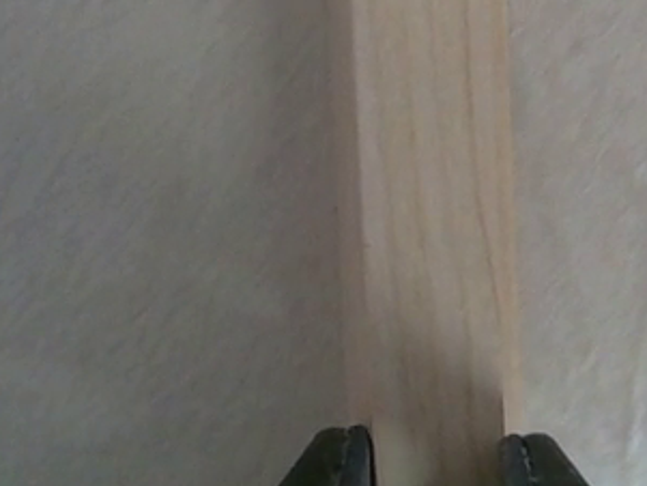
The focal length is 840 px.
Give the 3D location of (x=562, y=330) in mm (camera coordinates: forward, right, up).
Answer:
(109, 32, -11)

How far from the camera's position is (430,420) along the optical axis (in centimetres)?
9.1

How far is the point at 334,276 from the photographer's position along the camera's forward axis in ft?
0.339

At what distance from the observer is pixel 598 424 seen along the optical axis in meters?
0.112

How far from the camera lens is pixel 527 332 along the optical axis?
10.8 cm

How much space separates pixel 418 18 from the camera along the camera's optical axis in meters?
0.088

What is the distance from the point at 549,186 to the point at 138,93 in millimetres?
52

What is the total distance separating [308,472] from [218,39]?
49 mm

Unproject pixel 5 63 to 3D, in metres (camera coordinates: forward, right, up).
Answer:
(0.094, -0.034, 0.020)

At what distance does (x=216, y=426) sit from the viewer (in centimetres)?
10.4

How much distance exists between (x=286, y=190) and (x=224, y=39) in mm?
19

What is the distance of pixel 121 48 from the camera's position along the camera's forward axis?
9.6 cm

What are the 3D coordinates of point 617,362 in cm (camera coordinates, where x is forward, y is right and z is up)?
(11.1, 4.0, -1.6)

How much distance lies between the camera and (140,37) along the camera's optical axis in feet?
0.315

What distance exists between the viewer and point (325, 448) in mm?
87

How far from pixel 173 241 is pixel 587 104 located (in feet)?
0.179

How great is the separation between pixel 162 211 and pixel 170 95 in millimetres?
13

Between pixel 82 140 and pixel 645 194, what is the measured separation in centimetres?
7.1
